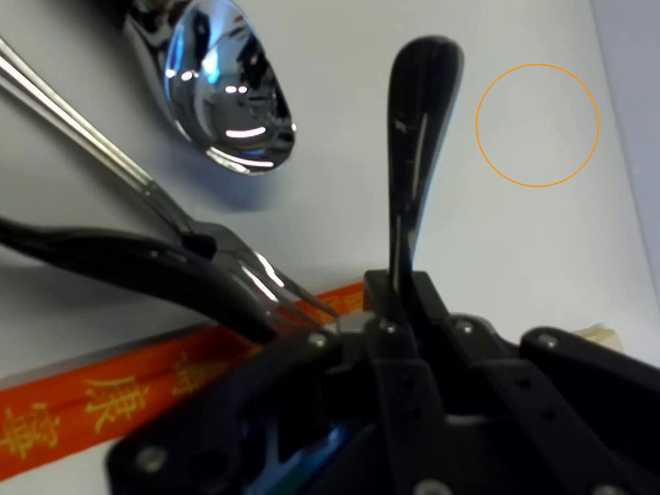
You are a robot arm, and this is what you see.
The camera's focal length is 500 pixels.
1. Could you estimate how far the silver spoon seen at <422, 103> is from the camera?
140 millimeters.
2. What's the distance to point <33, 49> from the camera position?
164 millimeters.
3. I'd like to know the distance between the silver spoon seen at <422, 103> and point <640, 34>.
330 millimeters.
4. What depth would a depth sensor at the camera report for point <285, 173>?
213 millimeters.
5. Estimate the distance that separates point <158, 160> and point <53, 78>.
43 millimeters.
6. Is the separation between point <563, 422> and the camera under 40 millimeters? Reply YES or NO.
NO.
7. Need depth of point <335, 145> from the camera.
228 millimeters.
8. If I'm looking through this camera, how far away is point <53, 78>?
167 millimeters.
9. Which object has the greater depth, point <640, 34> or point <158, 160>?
Point <640, 34>.
